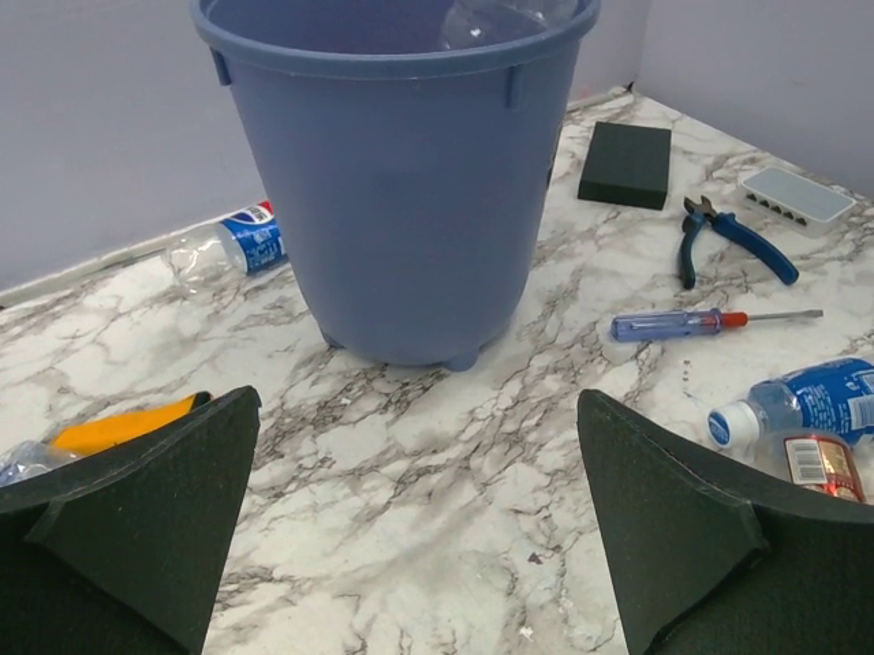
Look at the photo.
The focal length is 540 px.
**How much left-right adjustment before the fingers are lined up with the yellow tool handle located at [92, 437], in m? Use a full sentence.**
Measured left/right from the fingertips, the yellow tool handle located at [92, 437] sits 0.268 meters left.

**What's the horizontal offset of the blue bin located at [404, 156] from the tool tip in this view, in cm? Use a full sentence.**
Lining my fingers up with the blue bin located at [404, 156] takes a sideways move of 1.3 centimeters left.

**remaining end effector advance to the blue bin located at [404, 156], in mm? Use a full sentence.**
Along the gripper's pointing direction, the blue bin located at [404, 156] lies ahead of the fingertips by 179 millimeters.

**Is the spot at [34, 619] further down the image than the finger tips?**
Yes.

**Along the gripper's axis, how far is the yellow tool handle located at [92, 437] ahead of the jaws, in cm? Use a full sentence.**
Along the tool axis, the yellow tool handle located at [92, 437] sits beyond the tool tip by 12.4 centimeters.

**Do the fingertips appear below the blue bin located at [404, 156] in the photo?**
Yes.

